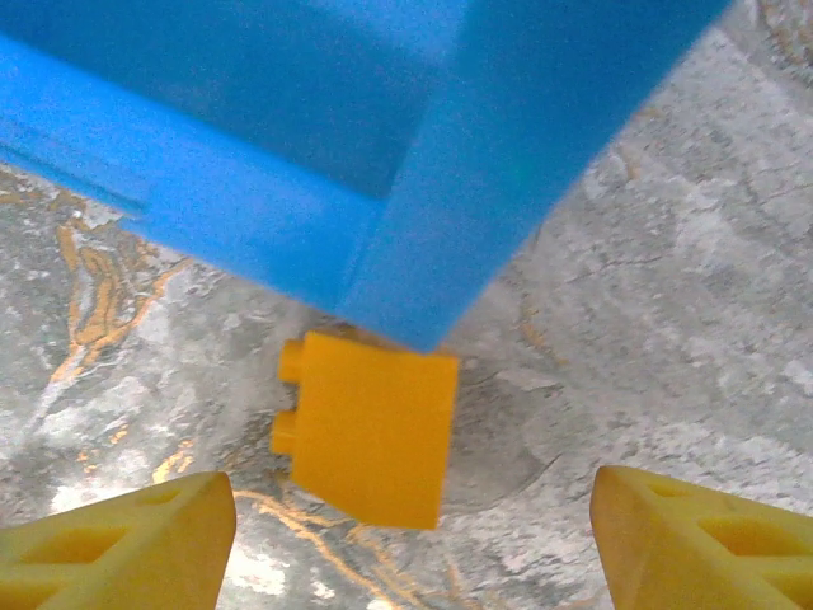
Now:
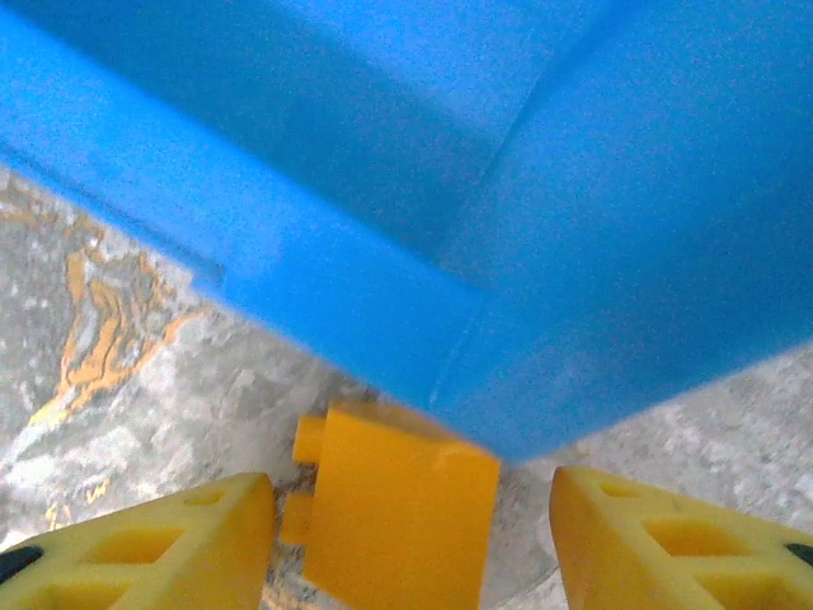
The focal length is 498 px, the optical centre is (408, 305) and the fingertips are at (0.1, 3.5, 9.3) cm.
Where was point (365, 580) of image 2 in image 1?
[350, 483]
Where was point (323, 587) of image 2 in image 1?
[325, 499]
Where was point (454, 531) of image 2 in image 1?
[421, 433]
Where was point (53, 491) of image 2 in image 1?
[81, 437]
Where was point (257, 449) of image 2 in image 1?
[251, 384]
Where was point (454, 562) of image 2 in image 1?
[421, 467]
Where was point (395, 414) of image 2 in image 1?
[372, 338]
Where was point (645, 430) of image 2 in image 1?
[623, 332]
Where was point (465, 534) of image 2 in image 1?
[432, 434]
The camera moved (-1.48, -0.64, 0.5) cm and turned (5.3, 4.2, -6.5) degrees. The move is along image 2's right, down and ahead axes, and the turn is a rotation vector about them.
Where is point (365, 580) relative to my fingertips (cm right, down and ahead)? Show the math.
Same point in image 1: (350, 483)
Lens distortion: small
Without the rotation = (350, 483) rotated by (-5.3, -4.2, 6.5) degrees = (286, 529)
Shift in x = 286 − 365 = -79 px
Pixels from centre = 286 − 408 = -122 px
Depth = (focal length × move right − pixels from centre × move ahead) ÷ shift = (498 × (-1.48) − (-122) × 0.5) ÷ (-79) = (-737.04 − (-61)) ÷ (-79) = -676.04 ÷ (-79) = 8.6 cm
Right of the camera = (x − centre x) × depth ÷ focal length = (365 − 408) × 8.6 ÷ 498 = -0.7 cm
Down from the camera = (y − centre y) × depth ÷ focal length = (580 − 305) × 8.6 ÷ 498 = 4.7 cm
Offset = (right, down, depth) − fingertips = (-0.7, 4.7, 8.6) − (0.1, 3.5, 9.3) = (-0.8, 1.2, -0.7) cm
Would the fingertips close on that exact spot? yes
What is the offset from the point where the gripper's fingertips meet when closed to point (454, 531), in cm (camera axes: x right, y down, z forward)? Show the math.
Same point in image 1: (421, 433)
Lens distortion: small
Without the rotation = (421, 433) rotated by (-5.3, -4.2, 6.5) degrees = (367, 482)
Shift in x = 367 − 454 = -87 px
Pixels from centre = 367 − 408 = -41 px
Depth = (focal length × move right − pixels from centre × move ahead) ÷ shift = (498 × (-1.48) − (-41) × 0.5) ÷ (-87) = (-737.04 − (-20.5)) ÷ (-87) = -716.54 ÷ (-87) = 8.2 cm
Right of the camera = (x − centre x) × depth ÷ focal length = (454 − 408) × 8.2 ÷ 498 = 0.8 cm
Down from the camera = (y − centre y) × depth ÷ focal length = (531 − 305) × 8.2 ÷ 498 = 3.7 cm
Offset = (right, down, depth) − fingertips = (0.8, 3.7, 8.2) − (0.1, 3.5, 9.3) = (0.7, 0.2, -1.1) cm
Would the fingertips close on that exact spot? yes
